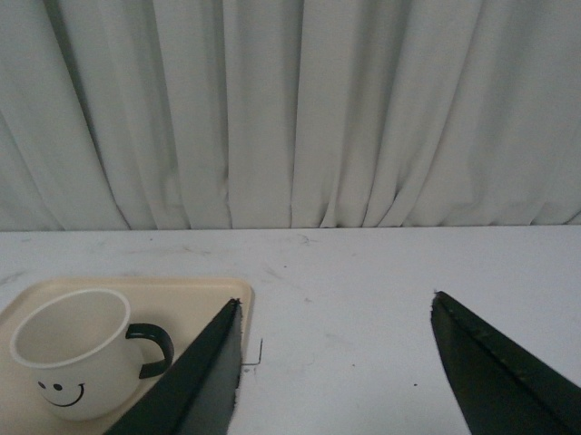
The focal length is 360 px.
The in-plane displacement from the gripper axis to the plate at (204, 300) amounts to 0.124 m to the left and 0.263 m down.
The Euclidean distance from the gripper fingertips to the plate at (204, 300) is 0.410 m.
